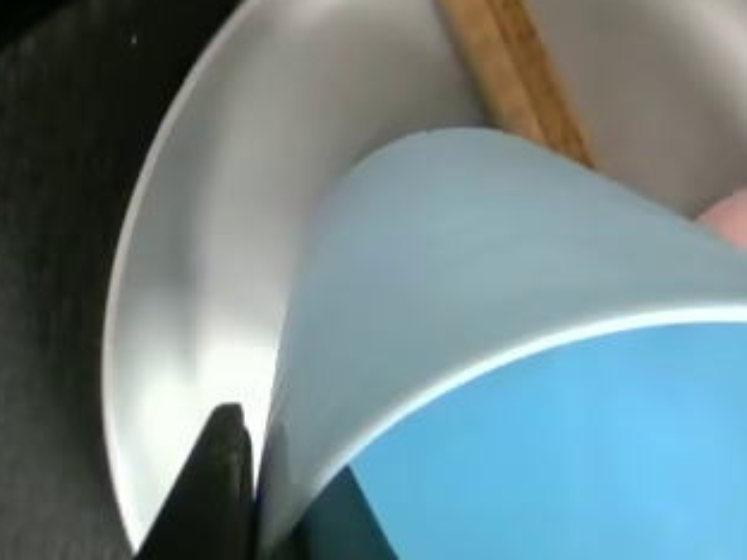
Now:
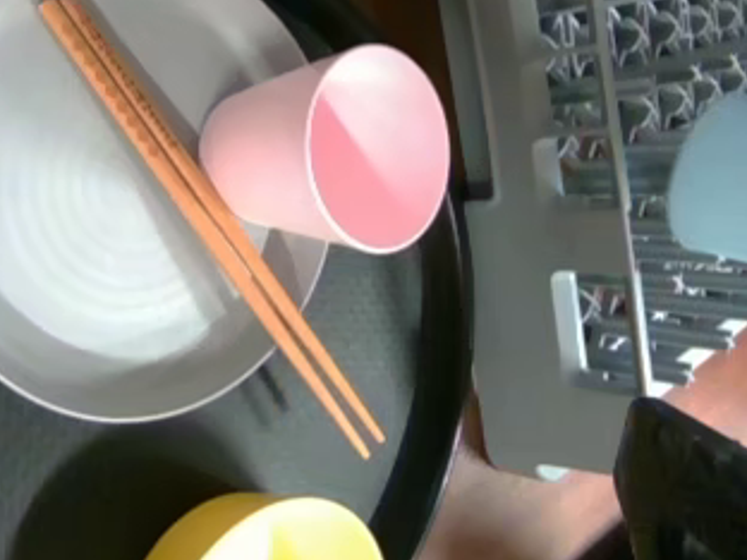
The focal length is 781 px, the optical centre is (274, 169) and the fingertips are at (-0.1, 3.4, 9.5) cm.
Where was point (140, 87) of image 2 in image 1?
[589, 147]
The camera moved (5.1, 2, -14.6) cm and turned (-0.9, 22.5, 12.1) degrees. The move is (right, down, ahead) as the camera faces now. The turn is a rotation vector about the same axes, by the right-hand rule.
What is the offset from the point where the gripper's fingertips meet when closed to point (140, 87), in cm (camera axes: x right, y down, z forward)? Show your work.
Match in image 1: (589, 147)
Lens distortion: small
Corrected for the turn = (589, 147) rotated by (0.9, -22.5, -12.1) degrees = (257, 107)
Disparity in x = 257 - 140 = 117 px
Pixels from centre = 257 - 274 = -17 px
Depth = (focal length · move right - pixels from centre · move ahead) / disparity = (781 · 5.1 - (-17) · (-14.6)) / 117 = (3983.1 - 248.2) / 117 = 3734.9 / 117 = 31.9 cm
Right of the camera = (x - centre x) · depth / focal length = (140 - 274) · 31.9 / 781 = -5.5 cm
Down from the camera = (y - centre y) · depth / focal length = (87 - 169) · 31.9 / 781 = -3.3 cm
From the fingertips = (right, down, depth) - fingertips = (-5.5, -3.3, 31.9) - (-0.1, 3.4, 9.5) = (-5.4, -6.7, 22.4) cm
Between the fingers? no
